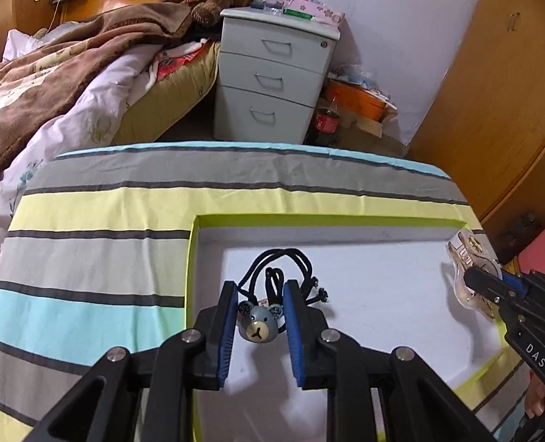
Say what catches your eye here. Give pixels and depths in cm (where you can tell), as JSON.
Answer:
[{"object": "hair tie", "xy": [258, 328]}, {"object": "striped cloth", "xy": [100, 204], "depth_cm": 17.5}]

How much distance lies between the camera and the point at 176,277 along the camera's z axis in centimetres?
15.6

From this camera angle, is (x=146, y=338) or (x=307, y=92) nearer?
(x=146, y=338)

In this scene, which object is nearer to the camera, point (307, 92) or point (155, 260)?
point (155, 260)

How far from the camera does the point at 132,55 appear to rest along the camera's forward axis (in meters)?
0.47

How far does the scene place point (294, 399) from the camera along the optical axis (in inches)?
4.78

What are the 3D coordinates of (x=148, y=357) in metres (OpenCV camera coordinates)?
(-0.039, 0.044, 0.064)

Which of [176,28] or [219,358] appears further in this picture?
[176,28]

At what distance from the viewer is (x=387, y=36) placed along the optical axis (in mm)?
875

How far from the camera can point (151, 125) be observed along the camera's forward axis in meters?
0.59

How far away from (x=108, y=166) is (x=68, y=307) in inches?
5.56

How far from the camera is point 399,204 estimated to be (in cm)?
25.5

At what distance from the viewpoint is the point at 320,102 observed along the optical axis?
966 millimetres

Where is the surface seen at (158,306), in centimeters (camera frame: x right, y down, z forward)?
(-7.3, 5.5, 14.1)

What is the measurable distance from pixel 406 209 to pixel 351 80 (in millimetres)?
1023

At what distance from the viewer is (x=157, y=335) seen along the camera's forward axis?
0.13m

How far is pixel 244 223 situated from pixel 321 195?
0.10 meters

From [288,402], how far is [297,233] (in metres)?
0.12
